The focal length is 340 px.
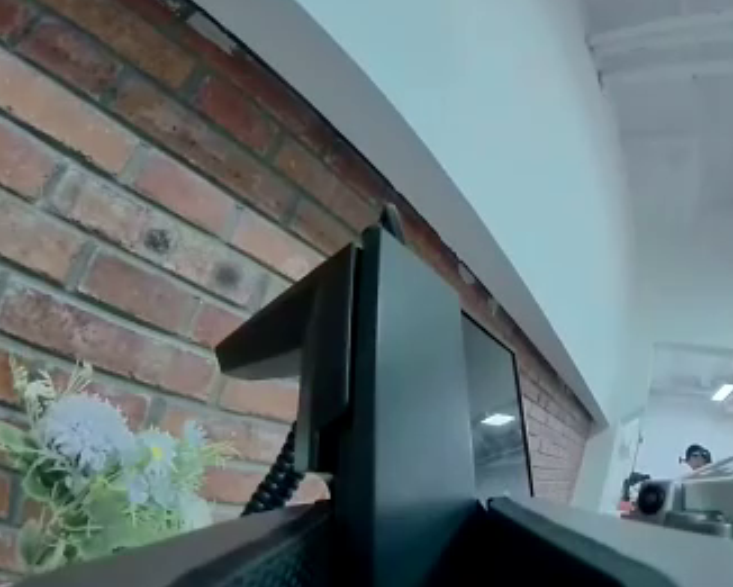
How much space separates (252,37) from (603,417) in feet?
7.113

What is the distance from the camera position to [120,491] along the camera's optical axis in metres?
0.182

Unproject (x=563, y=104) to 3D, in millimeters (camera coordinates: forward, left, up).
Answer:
(835, -546, 563)

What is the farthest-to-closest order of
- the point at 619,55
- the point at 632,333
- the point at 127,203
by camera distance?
the point at 632,333, the point at 619,55, the point at 127,203

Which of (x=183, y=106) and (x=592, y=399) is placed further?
(x=592, y=399)

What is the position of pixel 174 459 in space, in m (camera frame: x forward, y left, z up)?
(0.219, 0.145, -0.118)

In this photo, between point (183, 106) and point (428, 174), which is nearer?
point (183, 106)

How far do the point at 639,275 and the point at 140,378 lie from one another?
112.57 inches

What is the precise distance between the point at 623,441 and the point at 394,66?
8.972 feet

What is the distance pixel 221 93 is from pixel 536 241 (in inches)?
24.07

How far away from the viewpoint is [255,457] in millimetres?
399

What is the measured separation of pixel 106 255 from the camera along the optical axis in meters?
0.300

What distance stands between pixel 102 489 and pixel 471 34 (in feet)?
2.371

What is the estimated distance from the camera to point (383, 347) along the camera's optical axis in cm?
9.6

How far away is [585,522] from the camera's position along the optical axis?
0.067m

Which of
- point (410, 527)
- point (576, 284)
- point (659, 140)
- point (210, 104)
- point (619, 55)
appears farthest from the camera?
point (659, 140)

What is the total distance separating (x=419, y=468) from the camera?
8.9cm

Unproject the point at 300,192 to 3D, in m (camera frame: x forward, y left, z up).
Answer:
(0.452, 0.089, 0.135)

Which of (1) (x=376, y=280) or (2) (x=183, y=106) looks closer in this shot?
(1) (x=376, y=280)

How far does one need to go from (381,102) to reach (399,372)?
363mm

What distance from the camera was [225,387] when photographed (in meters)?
0.380

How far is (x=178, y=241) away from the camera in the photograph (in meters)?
0.349

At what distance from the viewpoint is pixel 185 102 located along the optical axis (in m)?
0.346
